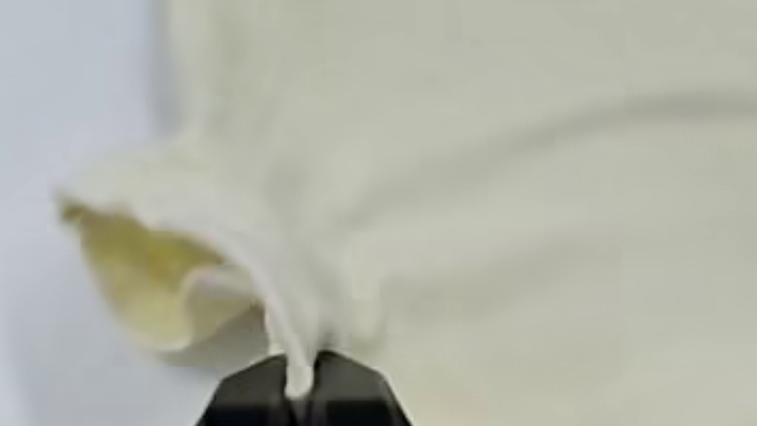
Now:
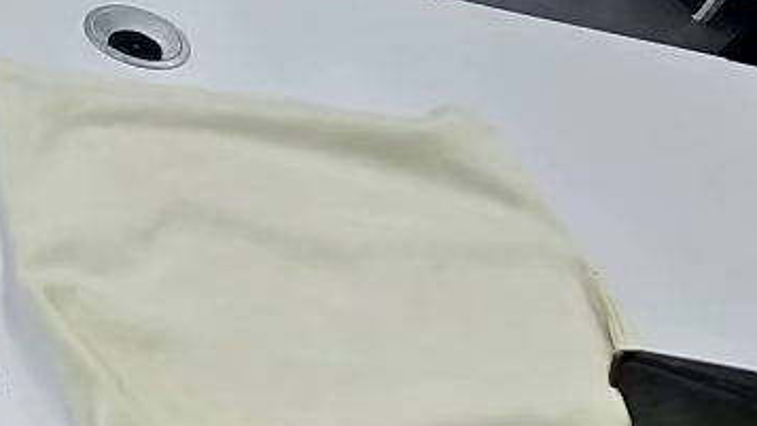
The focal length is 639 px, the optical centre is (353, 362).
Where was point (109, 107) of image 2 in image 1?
out of view
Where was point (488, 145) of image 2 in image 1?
out of view
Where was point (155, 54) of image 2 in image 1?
out of view
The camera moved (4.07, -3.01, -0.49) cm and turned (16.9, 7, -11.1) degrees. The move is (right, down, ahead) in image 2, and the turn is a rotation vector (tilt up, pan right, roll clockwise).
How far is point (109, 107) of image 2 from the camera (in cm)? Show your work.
Match in image 1: out of view, so can't triangulate
Estimated depth ≈ 34.0 cm
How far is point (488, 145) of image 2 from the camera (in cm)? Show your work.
Match in image 1: out of view, so can't triangulate
Estimated depth ≈ 46.6 cm
